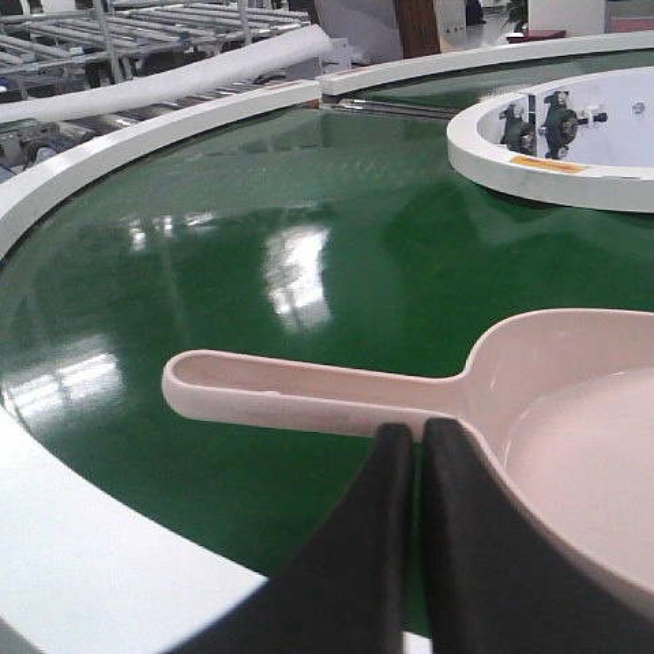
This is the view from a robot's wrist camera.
How wide do my fingers need to spread to hold the handle? Use cm. Number only.
=> 2.8
Estimate the distance from the camera to the handle. Use cm. Number only.
=> 27.5
What is the real-world size of the handle at its longest? Use cm. Number only.
=> 11.9
